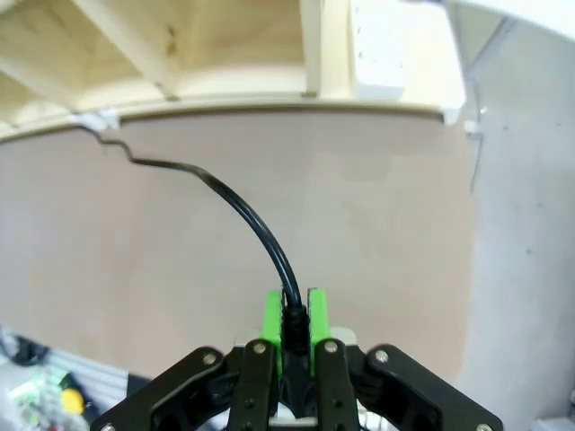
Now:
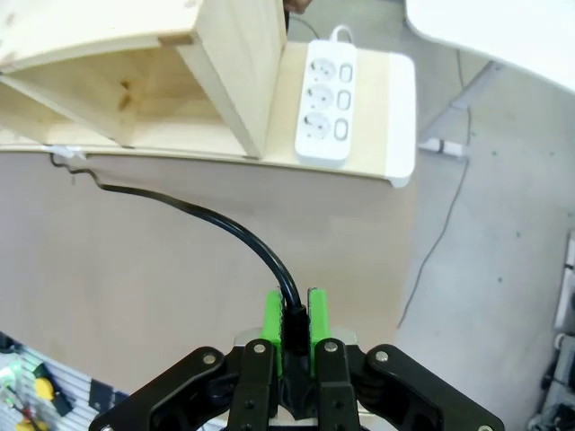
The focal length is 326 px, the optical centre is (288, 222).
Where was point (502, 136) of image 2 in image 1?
[511, 109]
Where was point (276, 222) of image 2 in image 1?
[337, 164]
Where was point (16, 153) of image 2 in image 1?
[36, 138]
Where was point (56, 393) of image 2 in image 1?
[86, 405]
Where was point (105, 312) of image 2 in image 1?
[148, 289]
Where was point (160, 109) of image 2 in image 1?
[206, 59]
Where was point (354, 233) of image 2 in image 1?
[416, 168]
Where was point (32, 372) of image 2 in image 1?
[58, 385]
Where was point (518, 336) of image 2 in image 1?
[553, 305]
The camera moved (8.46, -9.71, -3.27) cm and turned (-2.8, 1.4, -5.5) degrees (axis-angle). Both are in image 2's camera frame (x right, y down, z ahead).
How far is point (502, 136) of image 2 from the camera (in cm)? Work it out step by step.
Match in image 1: (511, 109)
Lens distortion: too large to triangulate
Depth ≈ 139.1 cm
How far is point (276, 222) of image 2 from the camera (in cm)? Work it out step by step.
Match in image 1: (337, 164)
Lens distortion: small
With the camera's turn undone = (337, 164) rotated by (2.8, -1.4, 5.5) degrees = (335, 152)
Parallax in y = 152 − 222 = -70 px
Pixels from centre = 152 − 222 = -70 px
Depth = (focal length × move down − pixels from centre × move ahead) ÷ parallax = (326 × (-9.71) − (-70) × (-3.27)) ÷ (-70) = (-3165.46 − 228.9) ÷ (-70) = -3394.36 ÷ (-70) = 48.5 cm
